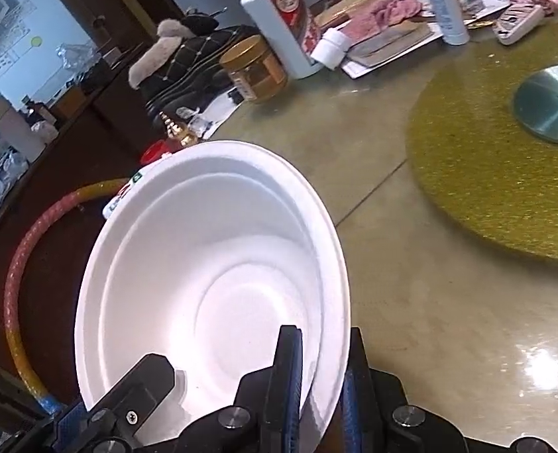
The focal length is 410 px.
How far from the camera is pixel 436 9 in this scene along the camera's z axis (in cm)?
40.1

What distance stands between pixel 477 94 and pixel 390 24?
0.22m

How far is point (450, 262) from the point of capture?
28.6cm

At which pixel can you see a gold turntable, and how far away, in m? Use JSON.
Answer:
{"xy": [503, 188], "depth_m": 0.273}

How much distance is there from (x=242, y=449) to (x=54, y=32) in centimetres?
173.1

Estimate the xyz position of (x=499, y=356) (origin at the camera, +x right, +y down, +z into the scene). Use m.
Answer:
(0.138, 0.083, 0.222)

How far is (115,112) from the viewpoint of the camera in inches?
54.28

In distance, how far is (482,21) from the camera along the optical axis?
424 millimetres

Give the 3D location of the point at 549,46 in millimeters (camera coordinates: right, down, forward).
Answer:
(285, -198, 336)

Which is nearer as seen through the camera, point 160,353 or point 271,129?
point 160,353

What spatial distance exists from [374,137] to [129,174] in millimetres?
1175

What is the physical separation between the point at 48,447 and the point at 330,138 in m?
0.42

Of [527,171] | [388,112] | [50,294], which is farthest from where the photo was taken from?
[50,294]

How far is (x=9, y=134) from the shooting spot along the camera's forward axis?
109.6cm

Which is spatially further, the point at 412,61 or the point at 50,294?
the point at 50,294

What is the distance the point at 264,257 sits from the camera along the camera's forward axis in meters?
0.17

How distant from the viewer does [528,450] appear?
0.06m

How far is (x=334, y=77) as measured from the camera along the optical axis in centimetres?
55.1
